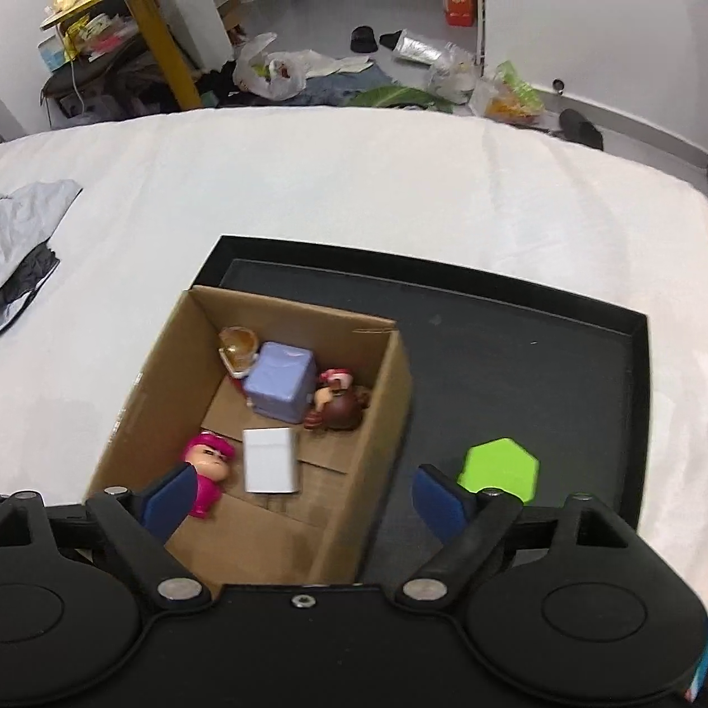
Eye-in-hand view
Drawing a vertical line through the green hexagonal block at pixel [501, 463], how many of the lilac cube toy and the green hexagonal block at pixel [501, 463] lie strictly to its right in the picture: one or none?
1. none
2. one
1.

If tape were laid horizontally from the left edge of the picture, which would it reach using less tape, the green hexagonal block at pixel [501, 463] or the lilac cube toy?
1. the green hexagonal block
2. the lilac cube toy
2.

